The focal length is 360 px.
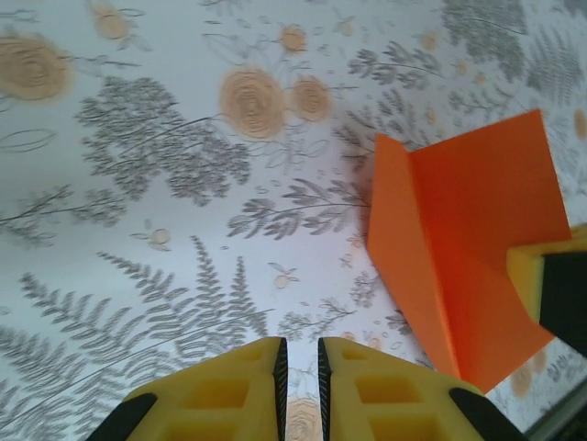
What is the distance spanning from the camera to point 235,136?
20.0 cm

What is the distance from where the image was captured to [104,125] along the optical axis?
0.165 meters

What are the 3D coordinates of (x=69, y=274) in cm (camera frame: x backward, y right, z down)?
(-15.5, -10.0, 2.3)

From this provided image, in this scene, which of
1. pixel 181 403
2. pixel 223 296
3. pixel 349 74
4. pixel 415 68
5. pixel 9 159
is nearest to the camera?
pixel 181 403

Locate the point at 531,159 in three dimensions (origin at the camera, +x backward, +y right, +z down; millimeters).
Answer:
(-178, 118, -31)

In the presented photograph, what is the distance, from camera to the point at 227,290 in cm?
19.3

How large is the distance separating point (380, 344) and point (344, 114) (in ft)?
0.530

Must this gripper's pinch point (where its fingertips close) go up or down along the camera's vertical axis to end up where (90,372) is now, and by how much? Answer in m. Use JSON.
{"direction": "down", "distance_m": 0.033}

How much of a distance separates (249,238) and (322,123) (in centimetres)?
9.1

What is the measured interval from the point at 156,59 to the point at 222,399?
16.8 centimetres

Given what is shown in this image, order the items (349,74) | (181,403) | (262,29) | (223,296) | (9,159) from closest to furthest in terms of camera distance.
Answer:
(181,403) < (9,159) < (223,296) < (262,29) < (349,74)

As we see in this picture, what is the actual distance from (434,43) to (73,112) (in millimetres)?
279

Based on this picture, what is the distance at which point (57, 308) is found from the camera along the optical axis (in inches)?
5.98

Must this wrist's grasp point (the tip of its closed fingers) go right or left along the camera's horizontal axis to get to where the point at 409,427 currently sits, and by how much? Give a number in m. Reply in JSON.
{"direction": "right", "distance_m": 0.017}

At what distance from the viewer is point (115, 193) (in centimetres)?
16.6

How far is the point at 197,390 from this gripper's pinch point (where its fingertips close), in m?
0.032

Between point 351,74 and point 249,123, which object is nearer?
point 249,123

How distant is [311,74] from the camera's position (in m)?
0.230

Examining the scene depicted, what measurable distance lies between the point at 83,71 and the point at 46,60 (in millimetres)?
14

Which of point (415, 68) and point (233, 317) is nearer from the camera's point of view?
point (233, 317)

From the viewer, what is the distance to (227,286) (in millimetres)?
193

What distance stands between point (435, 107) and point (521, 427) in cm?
31.8

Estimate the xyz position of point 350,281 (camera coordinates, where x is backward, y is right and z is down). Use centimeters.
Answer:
(-24.0, 3.6, 4.0)

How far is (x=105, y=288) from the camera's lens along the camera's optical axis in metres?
0.162

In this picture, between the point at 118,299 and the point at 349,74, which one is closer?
the point at 118,299

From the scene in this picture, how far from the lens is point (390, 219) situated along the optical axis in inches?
9.08

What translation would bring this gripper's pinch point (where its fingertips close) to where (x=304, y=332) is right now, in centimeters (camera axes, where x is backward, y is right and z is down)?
(-12.4, 0.3, 3.3)
